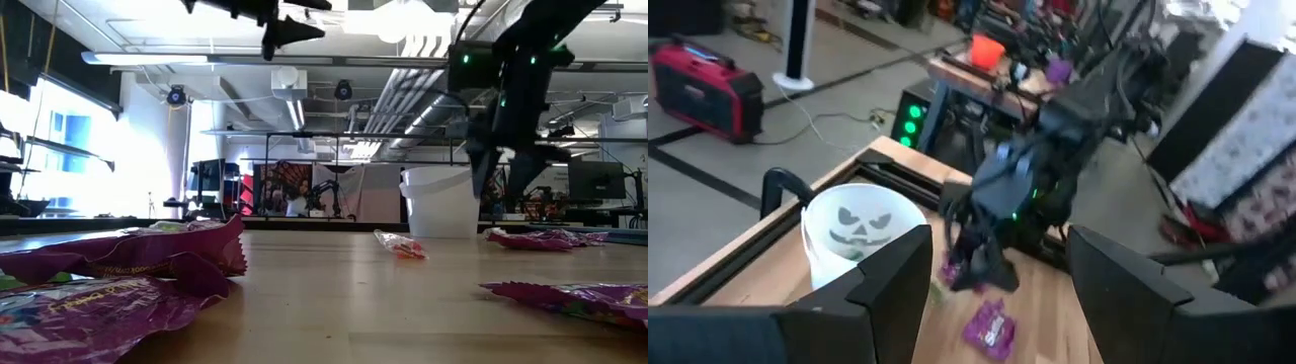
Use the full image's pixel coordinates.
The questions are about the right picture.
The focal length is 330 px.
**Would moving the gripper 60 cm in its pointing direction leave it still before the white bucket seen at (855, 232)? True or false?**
false

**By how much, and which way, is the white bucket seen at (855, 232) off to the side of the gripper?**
16.8 cm to the left.

